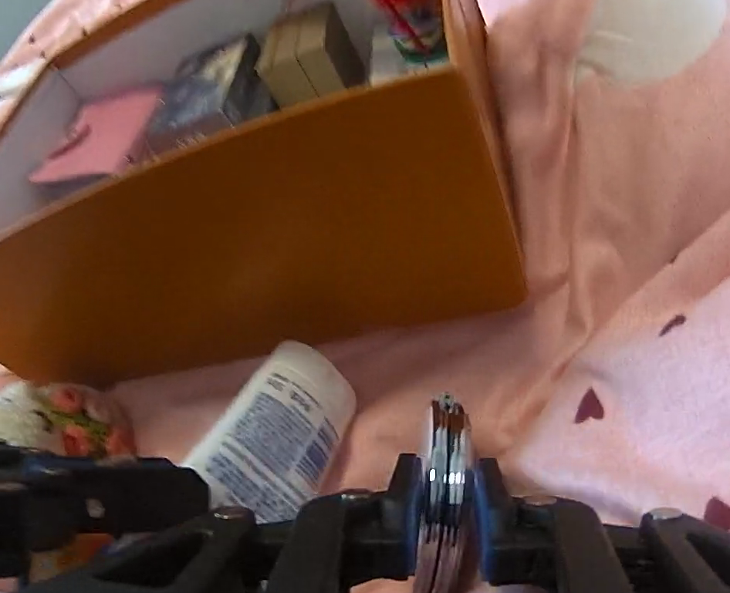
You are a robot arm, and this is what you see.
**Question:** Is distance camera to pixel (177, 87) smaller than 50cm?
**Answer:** yes

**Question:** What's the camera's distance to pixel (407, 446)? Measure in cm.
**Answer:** roughly 21.3cm

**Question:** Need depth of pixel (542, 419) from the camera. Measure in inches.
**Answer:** roughly 6.8in

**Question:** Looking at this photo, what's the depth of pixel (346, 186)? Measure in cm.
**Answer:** roughly 18.0cm

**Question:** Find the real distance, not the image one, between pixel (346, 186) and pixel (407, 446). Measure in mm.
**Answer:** roughly 99mm

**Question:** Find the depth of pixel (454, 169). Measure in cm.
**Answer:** roughly 17.3cm

